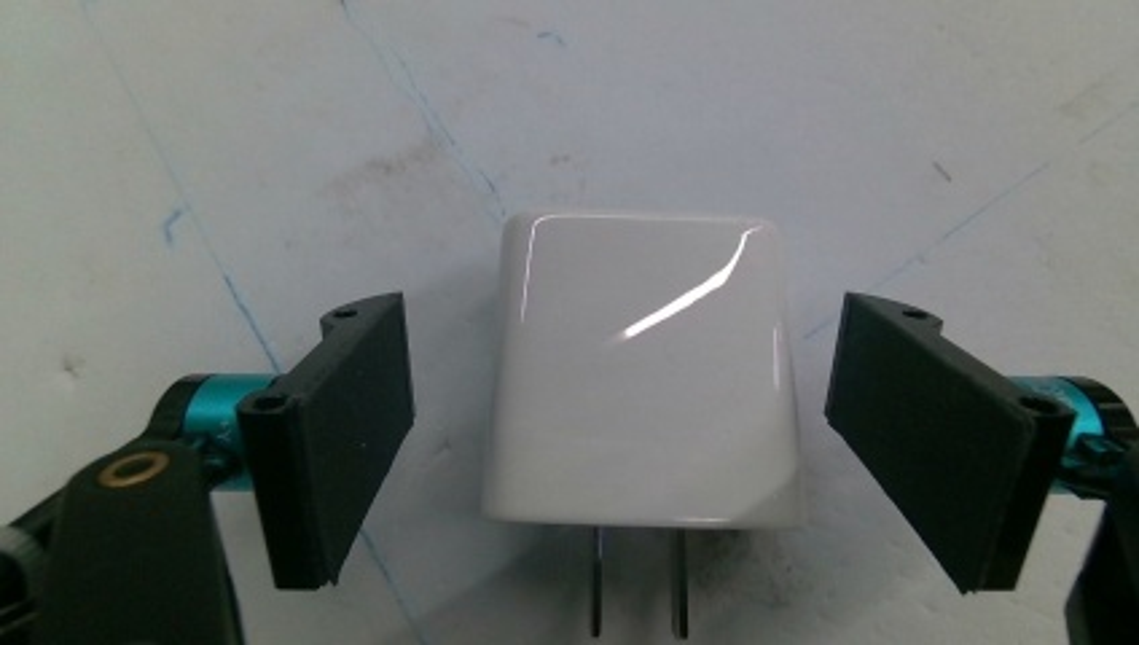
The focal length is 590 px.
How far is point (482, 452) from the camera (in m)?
0.109
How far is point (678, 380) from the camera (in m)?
0.086
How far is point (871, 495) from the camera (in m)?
0.108
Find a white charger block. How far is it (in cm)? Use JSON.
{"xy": [646, 436], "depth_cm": 8.3}
